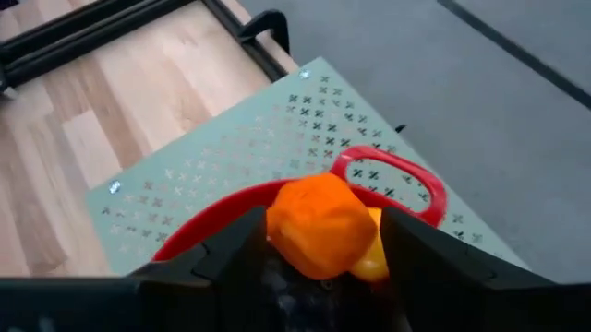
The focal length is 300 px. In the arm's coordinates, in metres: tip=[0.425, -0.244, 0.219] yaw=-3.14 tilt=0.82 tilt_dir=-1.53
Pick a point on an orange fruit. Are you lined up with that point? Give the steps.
Orange fruit: pixel (319, 223)
Going straight down, the gripper lands at: (326, 219)
Error right in the picture: about -0.003 m
Error up in the picture: about -0.003 m
Picture right, in the arm's axes = (cos(yaw), sin(yaw)) = (cos(-3.14), sin(-3.14)) = (-1.000, -0.002)
Picture up, in the arm's axes = (-sin(yaw), cos(yaw)) = (0.002, -1.000)
Move = error right * picture right + error up * picture up = -0.003 * (-1.000, -0.002) + (-0.003) * (0.002, -1.000) = (0.003, 0.003) m
New position = tip + move = (0.425, -0.244) + (0.003, 0.003) = (0.428, -0.241) m
Distance to move = sqrt(0.003^2 + 0.003^2) = 0.004 m
Lined up (within 0.02 m)? 0.004 < 0.02, so yes
